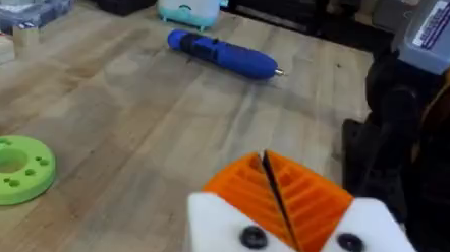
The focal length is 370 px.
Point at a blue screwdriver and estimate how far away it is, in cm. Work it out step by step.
Pixel: (222, 53)
Edges: (168, 36), (278, 72)
Size in pixels = √((278 − 168)² + (72 − 36)²) = 116 px
Physical size ≈ 21.0 cm
Depth = focal length × physical size ÷ size in pixels = 370 × 21.0 ÷ 116 = 67.0 cm
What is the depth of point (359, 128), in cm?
54.1
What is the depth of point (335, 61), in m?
0.79
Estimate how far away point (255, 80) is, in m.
0.65
